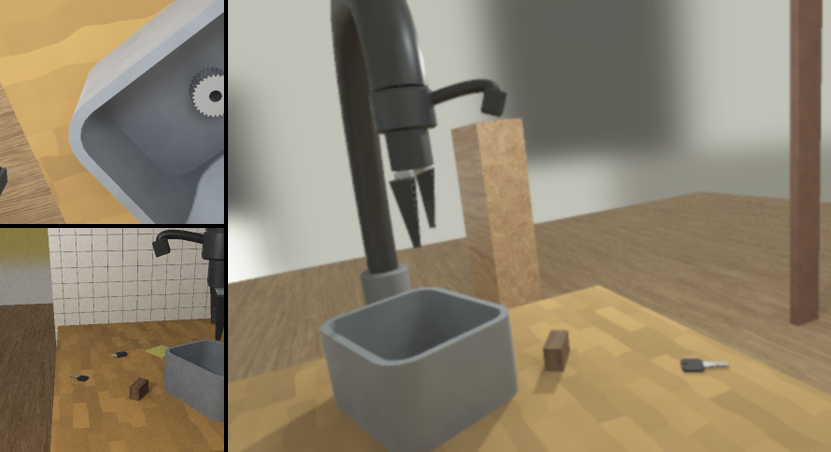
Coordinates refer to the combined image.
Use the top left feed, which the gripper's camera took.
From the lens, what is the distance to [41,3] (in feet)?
0.849

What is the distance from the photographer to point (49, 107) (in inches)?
11.69

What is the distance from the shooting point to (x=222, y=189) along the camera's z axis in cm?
26.8

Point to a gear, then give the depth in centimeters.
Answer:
(216, 99), 26.7 centimeters

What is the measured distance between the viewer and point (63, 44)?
0.892 feet

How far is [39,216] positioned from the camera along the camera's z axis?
1.363m

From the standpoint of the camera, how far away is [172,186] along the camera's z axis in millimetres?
301
